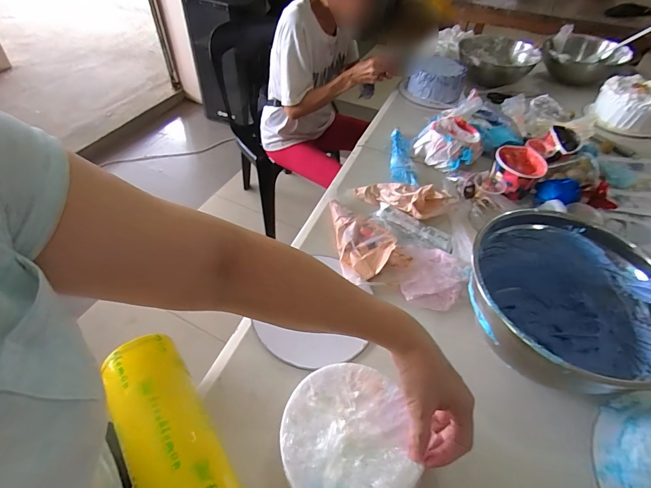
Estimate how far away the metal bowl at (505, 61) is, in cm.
116.1
